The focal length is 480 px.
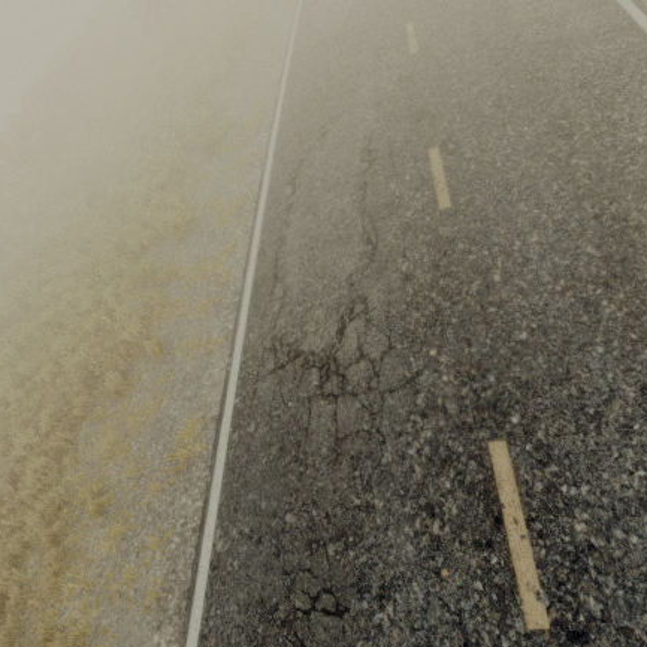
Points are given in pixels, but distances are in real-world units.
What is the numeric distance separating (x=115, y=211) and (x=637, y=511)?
1394cm

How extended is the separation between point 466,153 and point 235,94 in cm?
1027

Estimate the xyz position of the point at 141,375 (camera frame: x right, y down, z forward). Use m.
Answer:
(-3.54, 1.03, 8.82)

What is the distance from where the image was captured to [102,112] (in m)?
21.6

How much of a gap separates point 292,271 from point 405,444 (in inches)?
162

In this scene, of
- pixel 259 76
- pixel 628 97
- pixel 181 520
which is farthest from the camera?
pixel 259 76

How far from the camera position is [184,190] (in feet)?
42.9

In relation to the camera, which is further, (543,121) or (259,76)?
(259,76)

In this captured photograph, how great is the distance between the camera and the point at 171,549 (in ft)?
20.2

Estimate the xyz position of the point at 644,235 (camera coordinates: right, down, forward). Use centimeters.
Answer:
(380, -102, 632)

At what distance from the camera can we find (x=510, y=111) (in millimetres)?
8941

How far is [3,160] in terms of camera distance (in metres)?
19.9

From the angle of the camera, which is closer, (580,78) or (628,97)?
(628,97)

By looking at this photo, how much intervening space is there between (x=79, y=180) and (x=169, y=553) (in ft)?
51.3

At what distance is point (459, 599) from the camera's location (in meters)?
4.43

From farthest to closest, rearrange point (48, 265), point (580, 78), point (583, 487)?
point (48, 265) → point (580, 78) → point (583, 487)

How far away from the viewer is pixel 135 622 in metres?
5.68

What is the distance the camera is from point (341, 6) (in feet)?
52.8

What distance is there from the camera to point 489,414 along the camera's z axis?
18.0 feet

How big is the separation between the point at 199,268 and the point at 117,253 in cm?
360

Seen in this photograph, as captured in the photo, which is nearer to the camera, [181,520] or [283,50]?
[181,520]

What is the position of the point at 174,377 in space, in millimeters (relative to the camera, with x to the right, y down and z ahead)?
(-2755, 1001, 8421)
